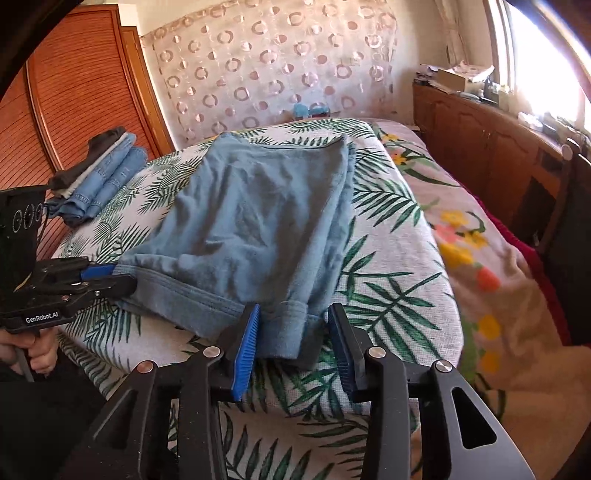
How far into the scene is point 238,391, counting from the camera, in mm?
69 mm.
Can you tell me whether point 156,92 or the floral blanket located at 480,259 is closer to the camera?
The floral blanket located at 480,259.
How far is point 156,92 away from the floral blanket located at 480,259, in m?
2.845 m.
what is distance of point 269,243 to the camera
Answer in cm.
18.9 cm.
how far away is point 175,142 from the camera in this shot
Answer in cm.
213.7 cm.
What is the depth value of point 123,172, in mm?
439 mm.
